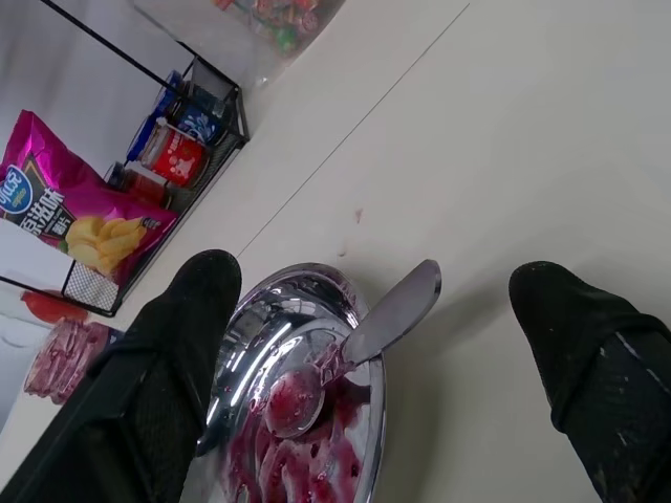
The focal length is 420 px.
What's the camera's distance to the point at x=289, y=29? Answer in centimetres.
Answer: Roughly 40.2 cm
Report the depth value at the point at x=210, y=68. Answer in centimetres.
Answer: Roughly 51.6 cm
Depth of the point at x=359, y=63 from the viewer? Answer in centimetres.
Answer: Roughly 29.9 cm
how far the point at x=210, y=68 from the point at x=289, y=29
Answer in centimetres.
Answer: Roughly 15.9 cm
